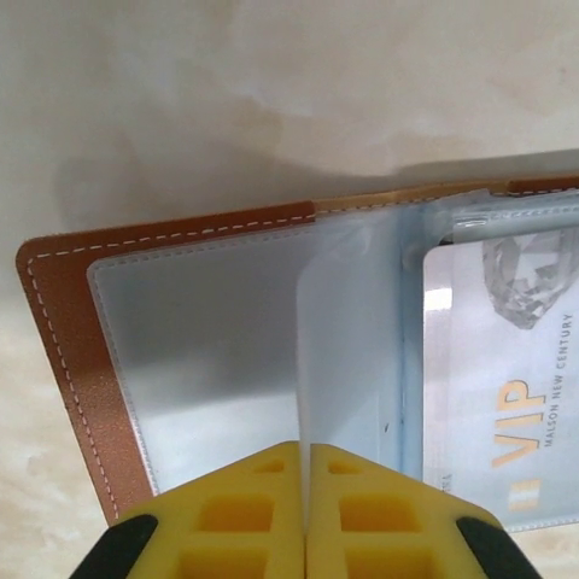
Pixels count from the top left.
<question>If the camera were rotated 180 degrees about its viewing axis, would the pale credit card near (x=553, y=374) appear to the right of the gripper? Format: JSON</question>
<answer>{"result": "no"}</answer>
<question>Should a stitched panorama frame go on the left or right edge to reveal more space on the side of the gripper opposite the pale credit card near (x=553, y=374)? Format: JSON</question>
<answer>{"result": "left"}</answer>
